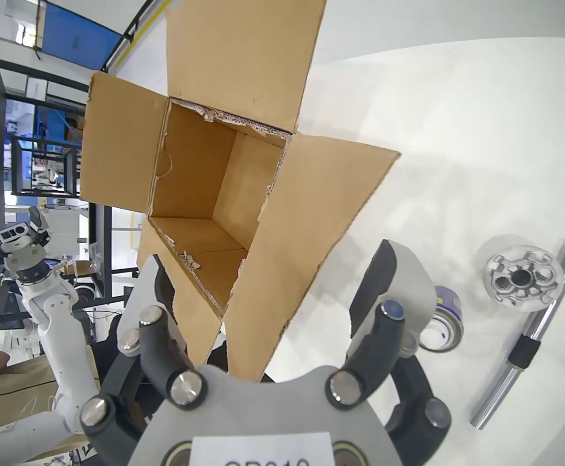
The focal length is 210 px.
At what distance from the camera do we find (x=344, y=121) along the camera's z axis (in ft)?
1.07

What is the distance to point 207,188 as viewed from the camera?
0.50 metres

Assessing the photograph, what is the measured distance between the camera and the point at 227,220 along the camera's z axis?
0.51 meters

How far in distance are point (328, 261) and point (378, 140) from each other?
0.20 m

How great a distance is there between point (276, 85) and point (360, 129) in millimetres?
173

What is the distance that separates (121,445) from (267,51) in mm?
263

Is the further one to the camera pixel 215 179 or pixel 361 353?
pixel 215 179

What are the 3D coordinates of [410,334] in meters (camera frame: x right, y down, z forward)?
(0.051, 0.040, 0.081)

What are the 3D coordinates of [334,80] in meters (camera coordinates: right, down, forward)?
(0.090, -0.241, 0.333)

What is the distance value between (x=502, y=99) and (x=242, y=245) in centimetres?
45.5

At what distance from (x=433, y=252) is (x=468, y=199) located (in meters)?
0.07

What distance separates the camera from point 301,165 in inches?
7.05

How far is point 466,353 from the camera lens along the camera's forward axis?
23.5 cm

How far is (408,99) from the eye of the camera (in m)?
0.27

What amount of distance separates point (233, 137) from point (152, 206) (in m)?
0.23

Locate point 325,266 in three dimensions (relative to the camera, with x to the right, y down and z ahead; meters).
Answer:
(0.078, 0.061, 0.356)

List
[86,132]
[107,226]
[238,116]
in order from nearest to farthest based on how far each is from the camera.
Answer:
[238,116], [86,132], [107,226]

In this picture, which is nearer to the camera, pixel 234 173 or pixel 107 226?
pixel 234 173

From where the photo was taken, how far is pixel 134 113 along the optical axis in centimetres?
35.5

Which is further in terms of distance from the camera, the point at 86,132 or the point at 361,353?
the point at 86,132

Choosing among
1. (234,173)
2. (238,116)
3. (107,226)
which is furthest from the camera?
(107,226)

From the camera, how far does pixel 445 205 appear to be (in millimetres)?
247

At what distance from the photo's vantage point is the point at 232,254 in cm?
42.8
